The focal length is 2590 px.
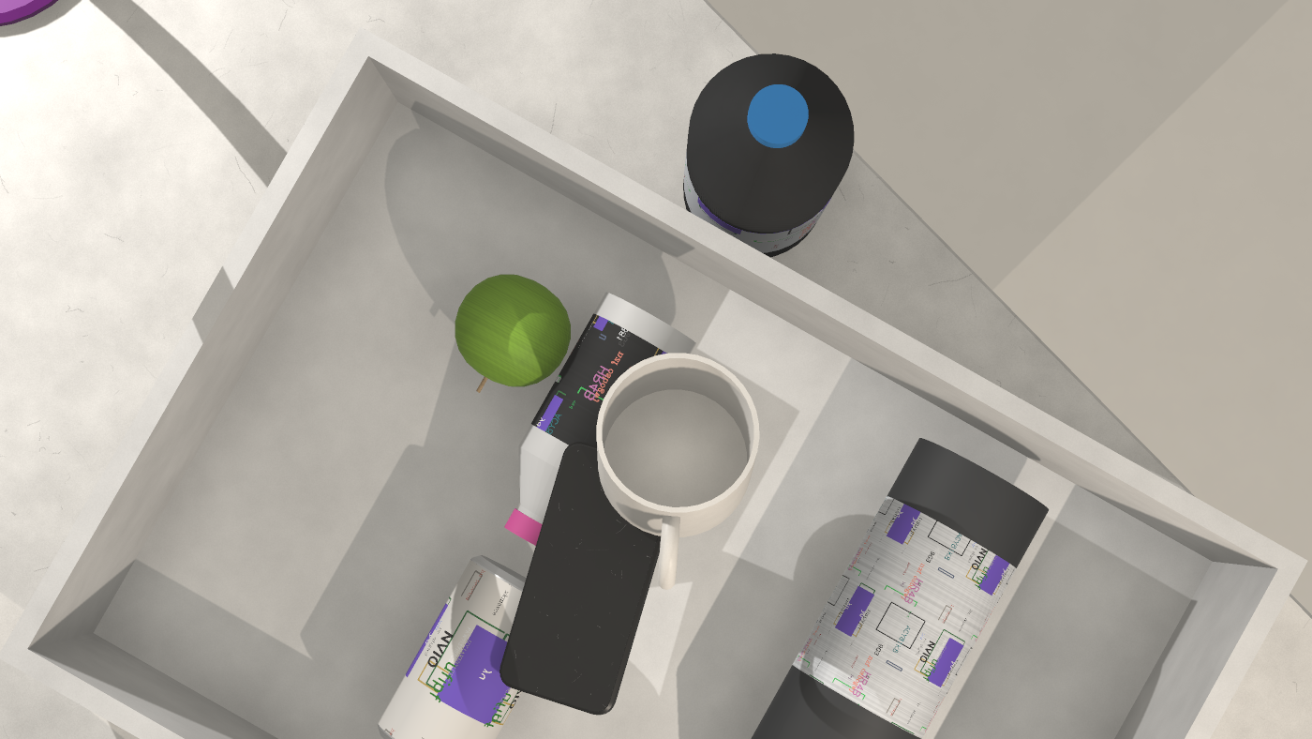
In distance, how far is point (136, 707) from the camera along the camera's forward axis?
56.15 inches

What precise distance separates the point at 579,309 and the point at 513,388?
6.4cm

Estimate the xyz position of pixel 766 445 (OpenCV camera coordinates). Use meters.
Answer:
(0.068, 0.047, 1.591)

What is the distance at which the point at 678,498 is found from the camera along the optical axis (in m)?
1.491

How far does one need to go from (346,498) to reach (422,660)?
0.120 m

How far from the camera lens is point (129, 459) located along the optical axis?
1.423 meters

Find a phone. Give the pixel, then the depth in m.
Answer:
(580, 594), 1.504 m

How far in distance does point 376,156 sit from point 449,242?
2.76 inches

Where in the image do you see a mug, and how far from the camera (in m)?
(676, 448), 1.497 m

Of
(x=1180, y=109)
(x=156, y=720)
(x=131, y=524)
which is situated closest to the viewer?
(x=156, y=720)

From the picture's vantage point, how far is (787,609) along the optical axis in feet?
5.202

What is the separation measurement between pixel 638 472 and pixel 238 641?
0.283 meters

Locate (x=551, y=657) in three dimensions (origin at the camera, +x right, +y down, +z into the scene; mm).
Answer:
(-61, 168, 1503)

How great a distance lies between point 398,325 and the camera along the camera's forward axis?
1.594 meters

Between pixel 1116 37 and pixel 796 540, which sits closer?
pixel 796 540

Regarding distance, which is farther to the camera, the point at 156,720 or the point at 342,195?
the point at 342,195

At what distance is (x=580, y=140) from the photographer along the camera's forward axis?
1.603 metres

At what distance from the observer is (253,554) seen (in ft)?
5.206

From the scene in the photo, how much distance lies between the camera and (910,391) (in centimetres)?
159.2
